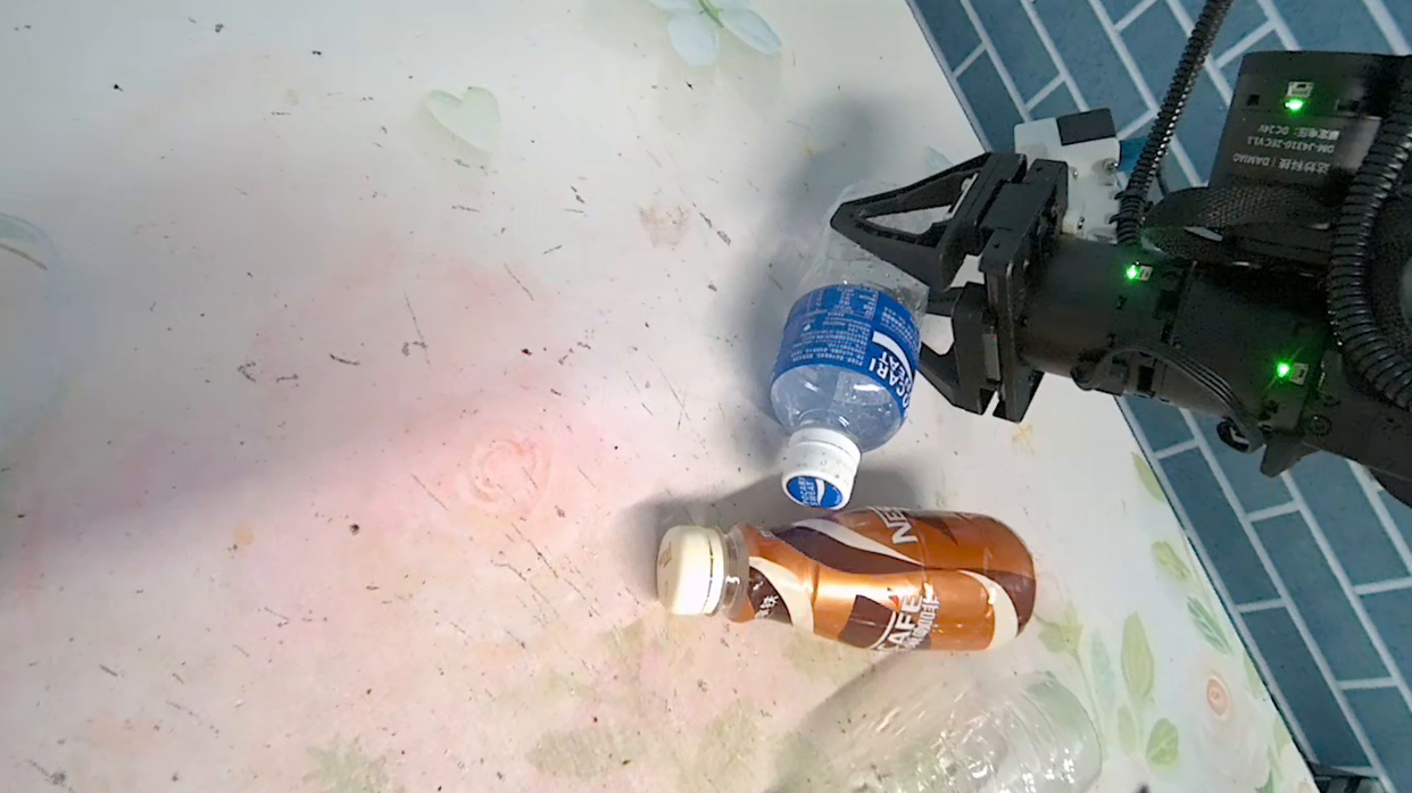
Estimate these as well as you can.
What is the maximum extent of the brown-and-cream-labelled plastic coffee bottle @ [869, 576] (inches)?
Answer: Around 6.7 in, longest side.
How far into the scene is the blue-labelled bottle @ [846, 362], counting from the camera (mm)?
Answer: It's roughly 331 mm from the lens.
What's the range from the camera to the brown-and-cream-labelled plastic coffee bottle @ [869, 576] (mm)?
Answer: About 313 mm from the camera.
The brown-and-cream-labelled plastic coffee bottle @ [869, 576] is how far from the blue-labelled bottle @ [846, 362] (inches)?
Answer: Around 3.3 in, point to point.
